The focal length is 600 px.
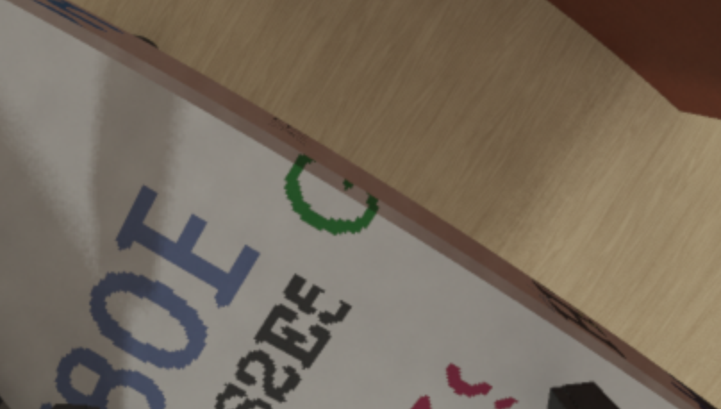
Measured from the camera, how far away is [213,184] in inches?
3.98

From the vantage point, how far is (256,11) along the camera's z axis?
787mm

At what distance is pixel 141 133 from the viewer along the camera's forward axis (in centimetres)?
9.8

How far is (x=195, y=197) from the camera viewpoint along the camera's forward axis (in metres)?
0.101

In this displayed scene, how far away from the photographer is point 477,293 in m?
0.108

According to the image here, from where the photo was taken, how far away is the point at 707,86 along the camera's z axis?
2.171ft

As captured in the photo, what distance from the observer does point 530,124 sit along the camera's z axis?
2.755 feet

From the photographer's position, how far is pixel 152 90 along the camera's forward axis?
0.097 meters

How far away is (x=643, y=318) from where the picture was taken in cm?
92.1
